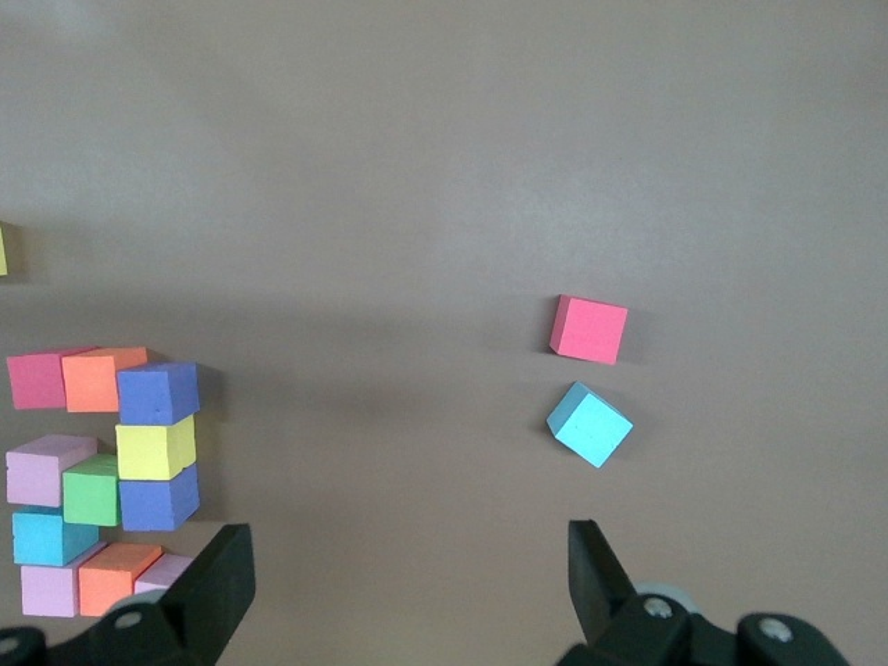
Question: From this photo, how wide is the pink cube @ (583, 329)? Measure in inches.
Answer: 2.6 in

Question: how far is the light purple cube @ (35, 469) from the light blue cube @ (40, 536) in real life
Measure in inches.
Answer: 3.1 in

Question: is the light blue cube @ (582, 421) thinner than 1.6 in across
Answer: No

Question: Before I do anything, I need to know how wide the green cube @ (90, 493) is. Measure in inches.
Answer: 2.5 in

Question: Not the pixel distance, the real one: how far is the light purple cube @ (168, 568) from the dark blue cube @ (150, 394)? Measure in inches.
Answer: 8.9 in

